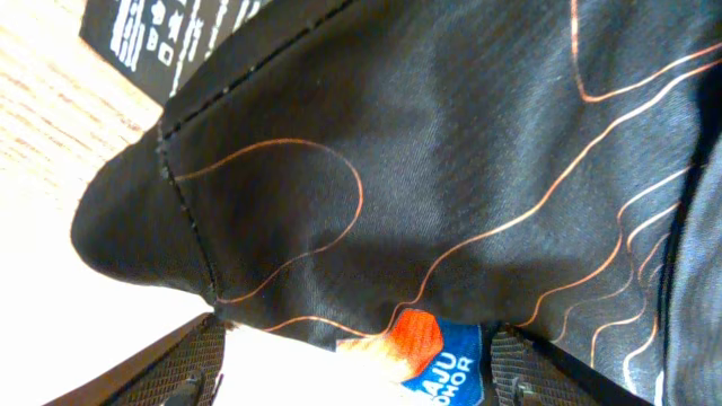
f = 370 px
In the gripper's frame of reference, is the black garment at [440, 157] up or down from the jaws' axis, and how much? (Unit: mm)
Move 48 mm up.
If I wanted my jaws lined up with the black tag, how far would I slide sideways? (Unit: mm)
38 mm left to line up with the black tag.
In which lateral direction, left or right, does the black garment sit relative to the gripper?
Right, no doubt.
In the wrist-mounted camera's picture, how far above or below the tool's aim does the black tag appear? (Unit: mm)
70 mm up relative to the gripper axis.
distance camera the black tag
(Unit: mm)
That's 69 mm.
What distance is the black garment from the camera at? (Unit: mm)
74 mm.
